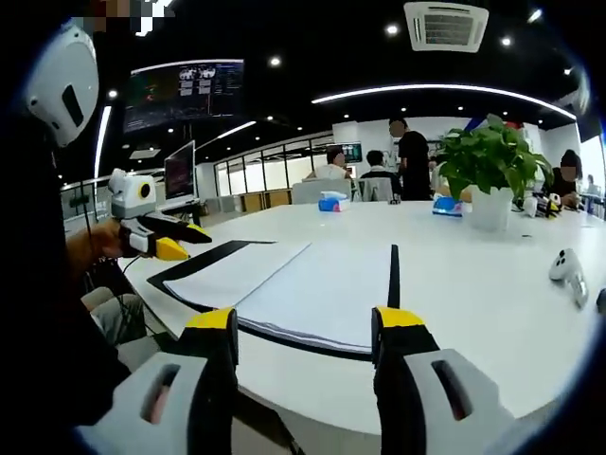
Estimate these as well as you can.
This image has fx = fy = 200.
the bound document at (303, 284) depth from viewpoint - 0.29 m
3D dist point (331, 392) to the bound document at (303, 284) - 0.18 m
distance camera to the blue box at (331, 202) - 0.95 m
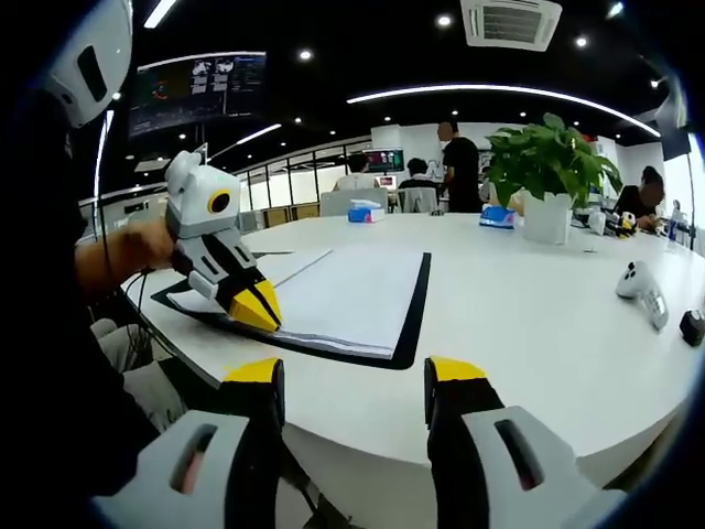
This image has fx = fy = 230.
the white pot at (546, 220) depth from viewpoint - 0.41 m
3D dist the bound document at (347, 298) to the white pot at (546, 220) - 0.51 m
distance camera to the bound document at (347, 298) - 0.27 m
